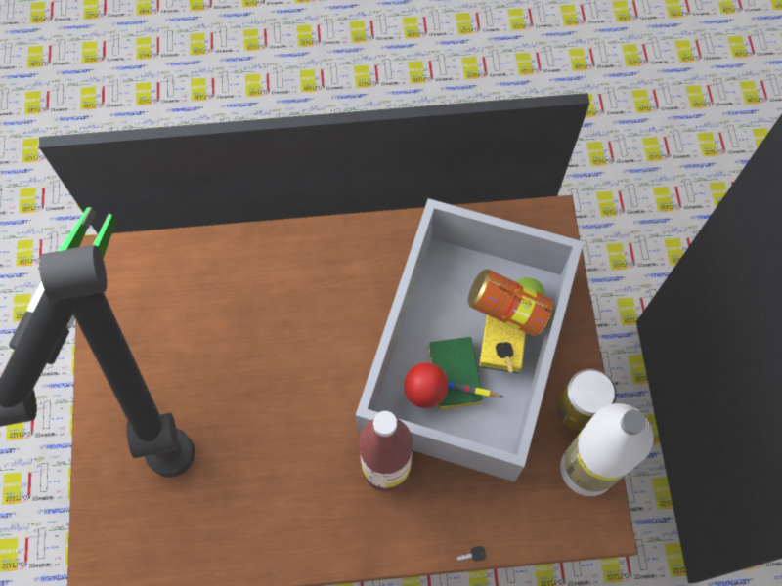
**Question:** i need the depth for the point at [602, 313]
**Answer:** 2.43 meters

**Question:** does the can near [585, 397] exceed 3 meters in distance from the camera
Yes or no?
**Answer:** no

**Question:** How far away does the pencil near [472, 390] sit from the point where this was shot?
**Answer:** 1.52 meters

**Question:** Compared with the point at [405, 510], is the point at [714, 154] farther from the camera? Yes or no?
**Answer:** yes

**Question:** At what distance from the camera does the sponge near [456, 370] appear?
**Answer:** 1.54 meters

